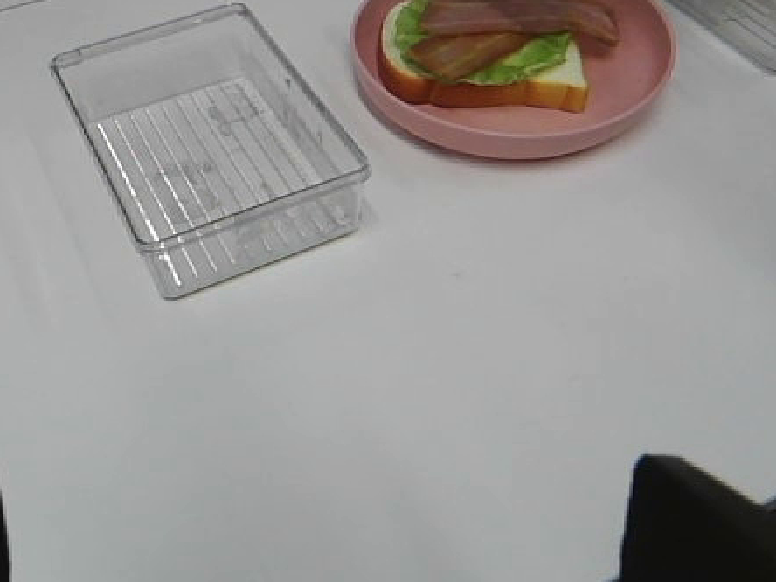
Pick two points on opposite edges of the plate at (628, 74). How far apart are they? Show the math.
Real span ≈ 20.5 cm
Opposite edges: (353, 55), (675, 55)
Span in pixels = 675 - 353 = 322 px
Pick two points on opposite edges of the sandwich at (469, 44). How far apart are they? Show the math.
Real span ≈ 12.9 cm
Opposite edges: (380, 41), (579, 48)
Span in pixels = sqrt((579 - 380)^2 + (48 - 41)^2) = 199 px
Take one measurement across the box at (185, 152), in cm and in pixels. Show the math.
Real span ≈ 13.5 cm
Opposite edges: (110, 188), (311, 93)
Span in pixels = sqrt((311 - 110)^2 + (188 - 93)^2) = 222 px
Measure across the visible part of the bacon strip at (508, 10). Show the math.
Real span ≈ 12.5 cm
Opposite edges: (427, 7), (612, 15)
Span in pixels = sqrt((612 - 427)^2 + (15 - 7)^2) = 185 px
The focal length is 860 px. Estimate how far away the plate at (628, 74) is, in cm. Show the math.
Depth = focal length * real span / span in pixels = 860 * 20.5 / 322 = 54.8 cm
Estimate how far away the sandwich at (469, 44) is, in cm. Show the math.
Depth = focal length * real span / span in pixels = 860 * 12.9 / 199 = 55.7 cm
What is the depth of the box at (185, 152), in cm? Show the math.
Depth = focal length * real span / span in pixels = 860 * 13.5 / 222 = 52.3 cm
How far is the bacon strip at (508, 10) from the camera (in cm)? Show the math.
Depth = focal length * real span / span in pixels = 860 * 12.5 / 185 = 58.1 cm
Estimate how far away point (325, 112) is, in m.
0.50
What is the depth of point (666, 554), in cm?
10.9
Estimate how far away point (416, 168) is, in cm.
53.5
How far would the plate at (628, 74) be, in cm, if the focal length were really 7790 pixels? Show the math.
Depth = focal length * real span / span in pixels = 7790 * 20.5 / 322 = 495.9 cm
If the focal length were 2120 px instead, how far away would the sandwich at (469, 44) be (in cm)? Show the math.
Depth = focal length * real span / span in pixels = 2120 * 12.9 / 199 = 137.4 cm
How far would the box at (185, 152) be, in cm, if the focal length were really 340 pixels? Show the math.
Depth = focal length * real span / span in pixels = 340 * 13.5 / 222 = 20.7 cm
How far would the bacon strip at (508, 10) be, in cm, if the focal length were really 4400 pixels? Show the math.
Depth = focal length * real span / span in pixels = 4400 * 12.5 / 185 = 297.3 cm
